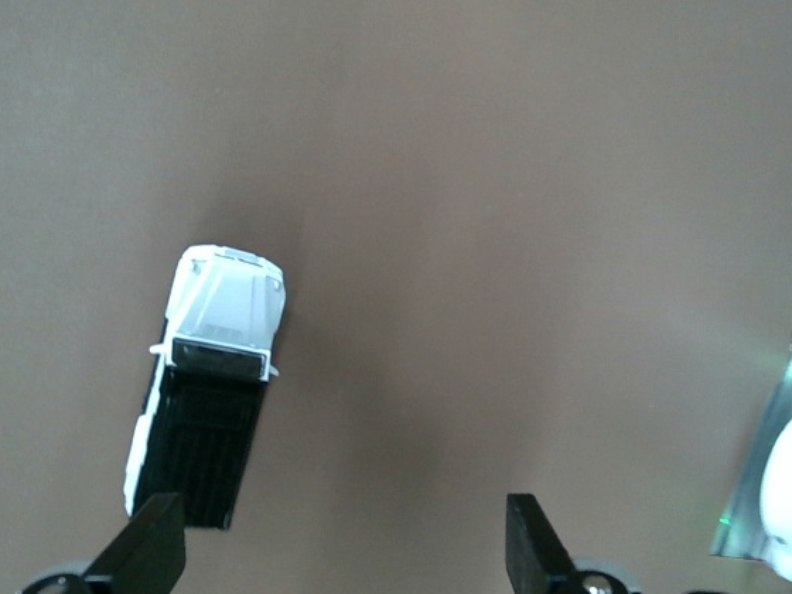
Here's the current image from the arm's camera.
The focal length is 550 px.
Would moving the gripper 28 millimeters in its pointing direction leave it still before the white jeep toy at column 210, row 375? yep
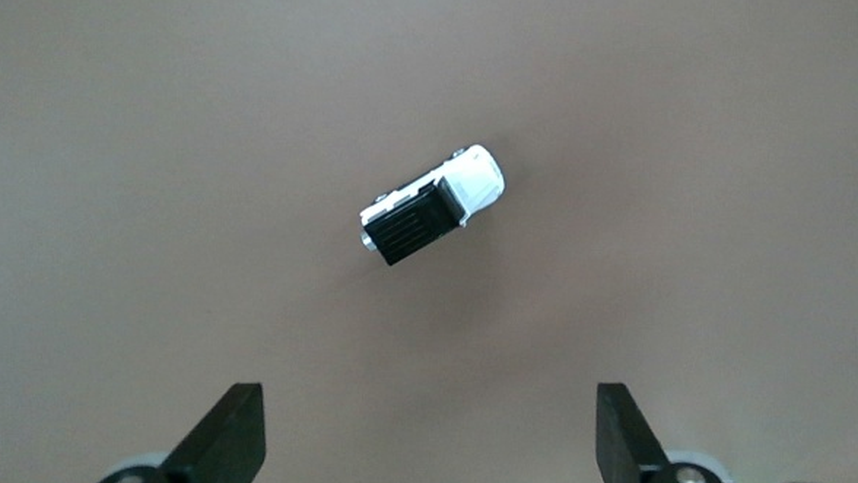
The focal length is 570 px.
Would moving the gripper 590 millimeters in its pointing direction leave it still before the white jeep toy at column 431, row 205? nope
